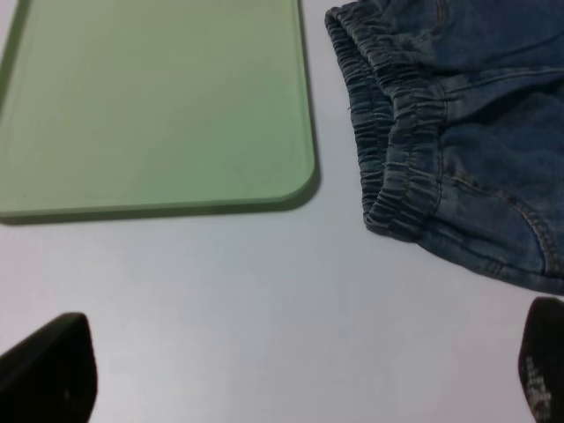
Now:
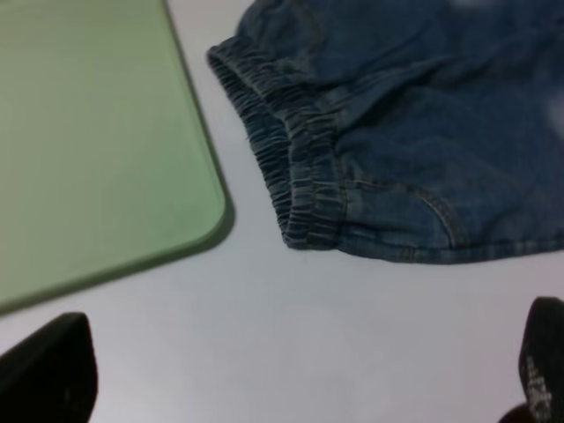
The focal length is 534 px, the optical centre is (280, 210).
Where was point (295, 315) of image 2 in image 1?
[361, 299]
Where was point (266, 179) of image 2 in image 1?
[360, 154]
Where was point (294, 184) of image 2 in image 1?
[388, 166]
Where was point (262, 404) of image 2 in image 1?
[308, 380]
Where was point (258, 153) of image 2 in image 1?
[357, 126]
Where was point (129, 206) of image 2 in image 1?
[217, 150]
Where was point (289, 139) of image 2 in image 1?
[393, 119]
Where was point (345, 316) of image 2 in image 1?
[413, 315]
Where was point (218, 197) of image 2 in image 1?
[307, 162]
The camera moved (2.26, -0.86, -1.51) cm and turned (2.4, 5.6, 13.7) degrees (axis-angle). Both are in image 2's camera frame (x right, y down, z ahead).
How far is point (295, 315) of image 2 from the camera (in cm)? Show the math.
Match in image 1: (361, 299)
Lens distortion: small
With the camera's turn undone = (361, 299) rotated by (-2.4, -5.6, -13.7) degrees = (330, 305)
Disparity in x = 330 - 295 = 35 px
Pixels from centre = 330 - 280 = 50 px
Depth = (focal length × move right - pixels from centre × move ahead) / disparity = (534 × 2.26 - 50 × (-1.51)) / 35 = (1206.84 - (-75.5)) / 35 = 1282.34 / 35 = 36.6 cm
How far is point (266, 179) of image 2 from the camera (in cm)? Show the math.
Match in image 1: (360, 154)
Lens distortion: small
With the camera's turn undone = (360, 154) rotated by (-2.4, -5.6, -13.7) degrees = (295, 166)
Disparity in x = 295 - 266 = 29 px
Pixels from centre = 295 - 280 = 15 px
Depth = (focal length × move right - pixels from centre × move ahead) / disparity = (534 × 2.26 - 15 × (-1.51)) / 29 = (1206.84 - (-22.65)) / 29 = 1229.49 / 29 = 42.4 cm
